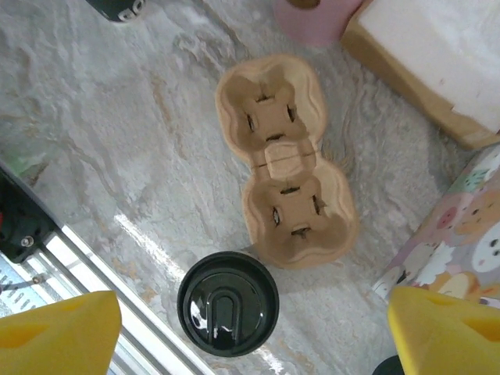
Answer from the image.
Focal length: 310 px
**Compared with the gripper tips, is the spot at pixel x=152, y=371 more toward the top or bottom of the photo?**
Bottom

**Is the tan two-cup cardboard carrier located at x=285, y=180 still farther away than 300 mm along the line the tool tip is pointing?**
No

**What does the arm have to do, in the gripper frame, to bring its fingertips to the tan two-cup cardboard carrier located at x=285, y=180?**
Right 34 mm; down 51 mm; forward 210 mm

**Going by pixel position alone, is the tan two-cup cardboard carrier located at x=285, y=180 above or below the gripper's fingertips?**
Above

